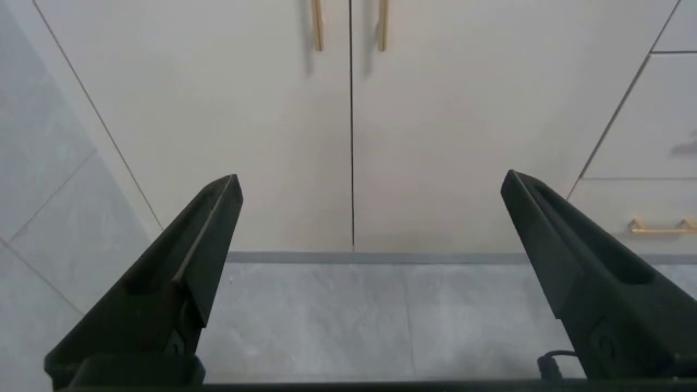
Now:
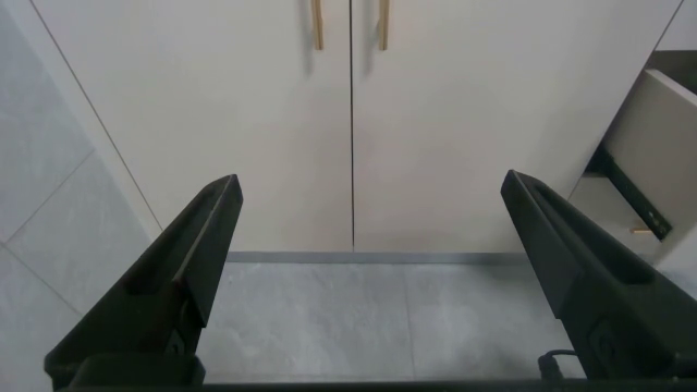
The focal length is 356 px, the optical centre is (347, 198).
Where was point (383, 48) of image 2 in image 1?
[383, 49]
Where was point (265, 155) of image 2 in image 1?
[265, 155]
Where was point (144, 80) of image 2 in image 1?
[145, 80]
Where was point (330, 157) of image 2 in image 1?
[330, 157]
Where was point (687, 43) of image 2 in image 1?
[686, 43]
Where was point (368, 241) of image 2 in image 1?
[368, 241]
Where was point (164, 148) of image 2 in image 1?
[166, 149]
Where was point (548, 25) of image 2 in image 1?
[547, 26]
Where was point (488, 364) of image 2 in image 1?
[488, 364]
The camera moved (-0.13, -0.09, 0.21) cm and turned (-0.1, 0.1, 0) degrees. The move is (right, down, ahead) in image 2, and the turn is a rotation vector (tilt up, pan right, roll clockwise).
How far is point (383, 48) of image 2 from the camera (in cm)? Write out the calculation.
In image 1: (383, 49)
Lens distortion: small
Corrected for the turn = (383, 49) rotated by (0.1, -0.1, 0) degrees = (382, 48)
Disparity in x = 382 − 383 = -1 px, too small to triangulate
Depth ≈ 45.5 cm
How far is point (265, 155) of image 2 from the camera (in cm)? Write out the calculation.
In image 1: (265, 155)
Lens distortion: small
Corrected for the turn = (265, 155) rotated by (0.1, -0.1, 0) degrees = (264, 154)
Disparity in x = 264 − 265 = -1 px, too small to triangulate
Depth ≈ 60.8 cm
